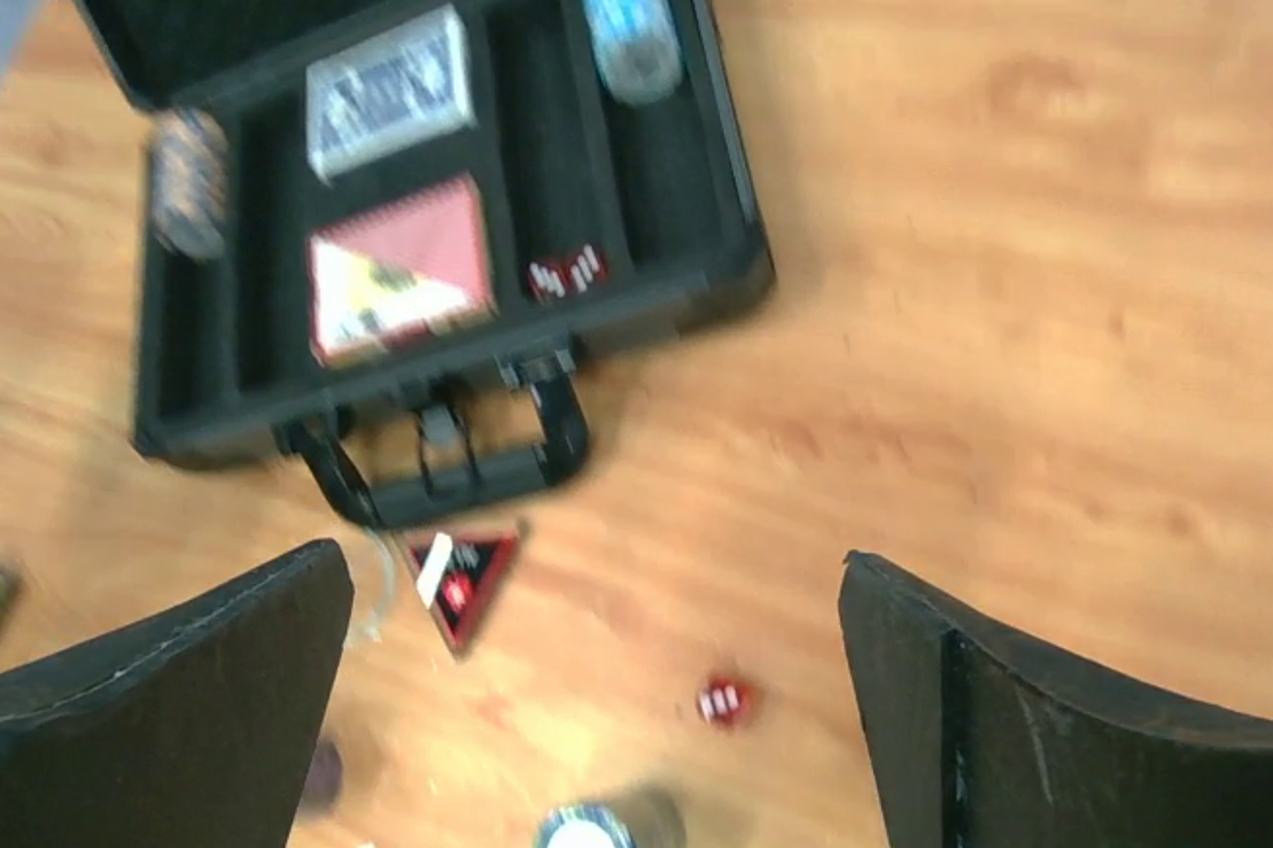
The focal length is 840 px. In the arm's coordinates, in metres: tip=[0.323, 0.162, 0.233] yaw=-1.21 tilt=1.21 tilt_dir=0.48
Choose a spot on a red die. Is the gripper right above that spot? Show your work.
Red die: at (726, 697)
Where the gripper would land: (774, 658)
Gap right in the picture ≈ -0.018 m
Gap up in the picture ≈ -0.016 m
Picture right, in the arm's axes = (cos(yaw), sin(yaw)) = (cos(-1.21), sin(-1.21)) = (0.353, -0.936)
Picture up, in the arm's axes = (-sin(yaw), cos(yaw)) = (0.936, 0.353)
Move = gap right × picture right + gap up × picture up = -0.018 × (0.353, -0.936) + (-0.016) × (0.936, 0.353) = (-0.021, 0.011) m
Target = tip + move = (0.323, 0.162) + (-0.021, 0.011) = (0.302, 0.173) m
Distance to move = √((-0.021)² + 0.011²) = 0.024 m
Lined up (within 0.02 m)? 0.024 ≥ 0.02, so no
